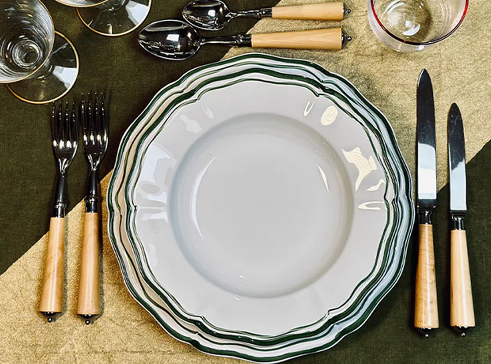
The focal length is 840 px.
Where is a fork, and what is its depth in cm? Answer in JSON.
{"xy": [92, 199], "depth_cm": 77.2}
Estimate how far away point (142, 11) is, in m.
0.800
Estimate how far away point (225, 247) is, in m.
0.762
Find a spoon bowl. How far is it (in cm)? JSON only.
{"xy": [170, 40], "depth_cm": 78.2}
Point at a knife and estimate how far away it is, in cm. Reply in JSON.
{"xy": [426, 208], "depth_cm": 76.1}
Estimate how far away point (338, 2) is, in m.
0.786
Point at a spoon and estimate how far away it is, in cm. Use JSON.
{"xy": [191, 40], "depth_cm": 78.4}
